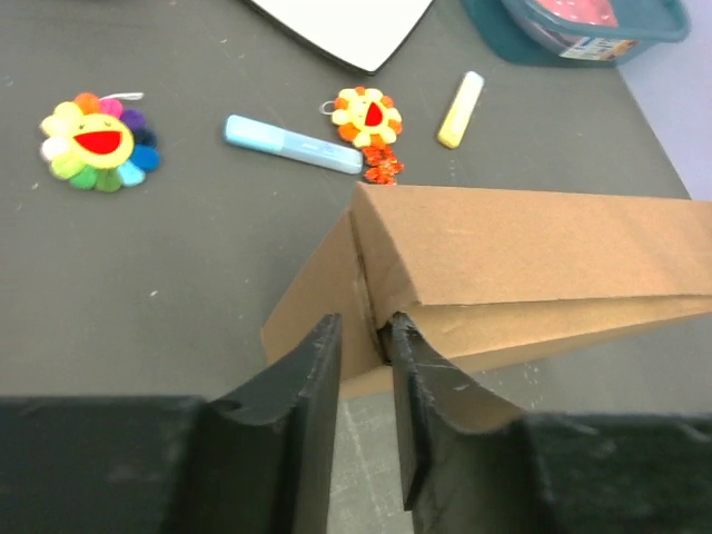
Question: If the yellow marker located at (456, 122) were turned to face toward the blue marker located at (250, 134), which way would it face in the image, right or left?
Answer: left

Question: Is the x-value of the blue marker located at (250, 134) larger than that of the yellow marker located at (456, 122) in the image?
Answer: no

